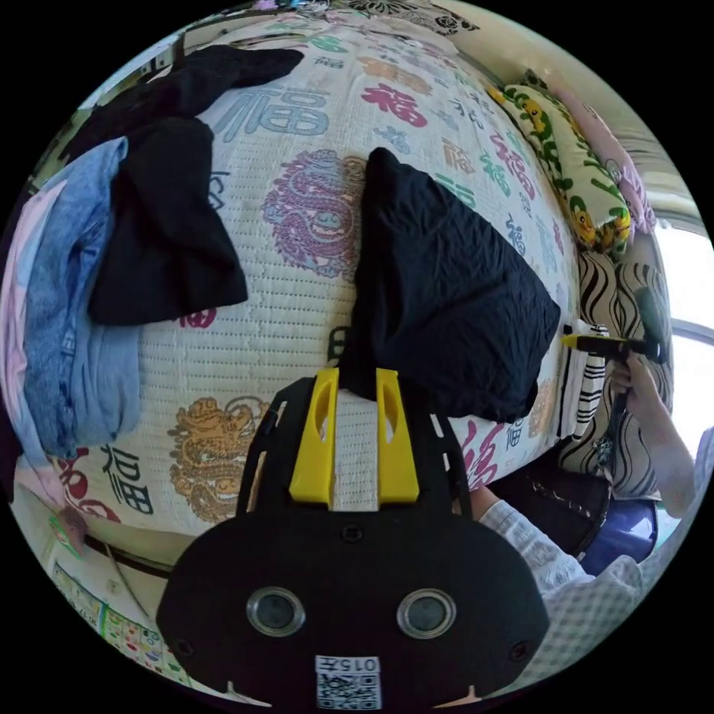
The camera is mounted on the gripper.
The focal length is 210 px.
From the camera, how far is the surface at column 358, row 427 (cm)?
22.9 cm

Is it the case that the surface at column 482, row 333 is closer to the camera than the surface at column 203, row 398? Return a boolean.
false

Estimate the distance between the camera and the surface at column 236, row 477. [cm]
17.7 cm

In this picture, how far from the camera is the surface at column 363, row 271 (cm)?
20.6 cm

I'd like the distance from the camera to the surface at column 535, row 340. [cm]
33.3 cm

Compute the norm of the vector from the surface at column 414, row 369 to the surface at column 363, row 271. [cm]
12.1 cm

